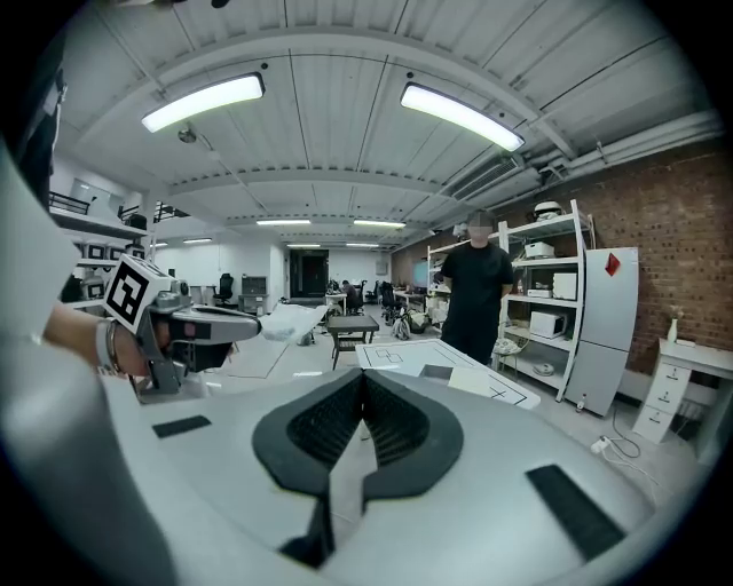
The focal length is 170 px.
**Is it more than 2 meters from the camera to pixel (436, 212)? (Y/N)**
Y

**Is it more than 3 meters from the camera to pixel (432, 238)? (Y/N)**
Y

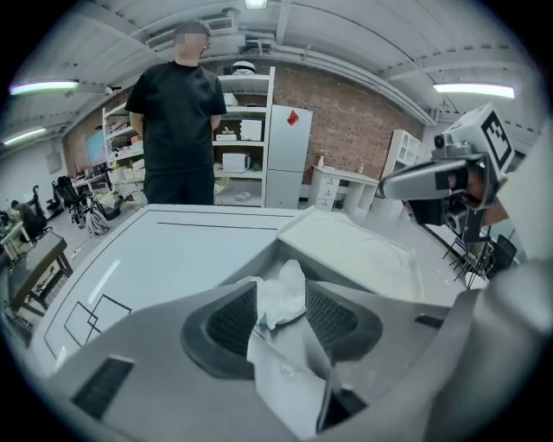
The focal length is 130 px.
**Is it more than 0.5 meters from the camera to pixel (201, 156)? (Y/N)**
Y

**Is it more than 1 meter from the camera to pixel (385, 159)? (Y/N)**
Y

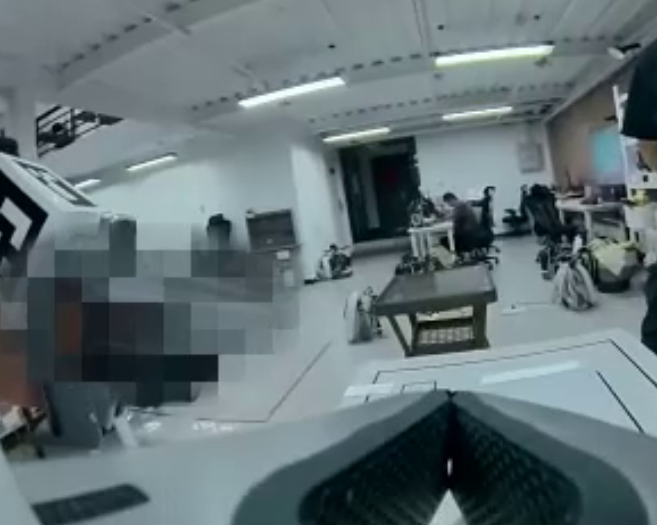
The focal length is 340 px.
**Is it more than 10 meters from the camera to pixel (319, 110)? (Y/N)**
N

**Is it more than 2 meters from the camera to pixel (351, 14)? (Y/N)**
Y

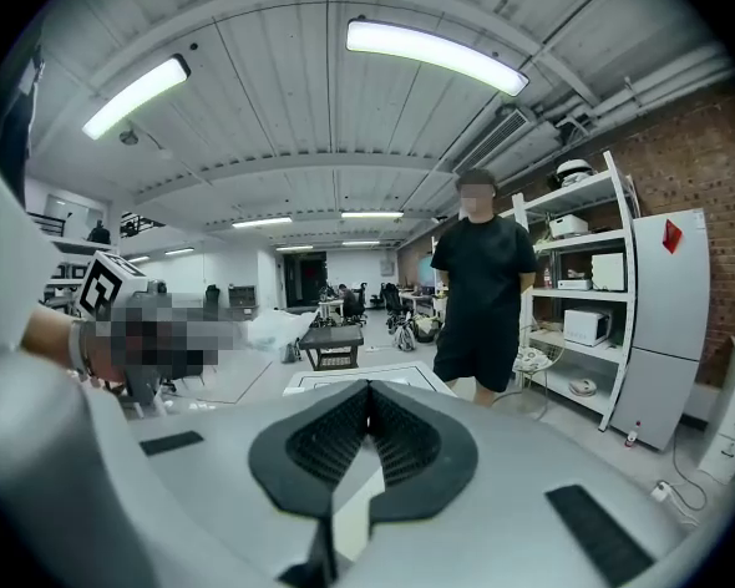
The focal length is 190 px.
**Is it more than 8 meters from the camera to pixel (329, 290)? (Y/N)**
N

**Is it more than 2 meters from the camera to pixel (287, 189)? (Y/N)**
Y

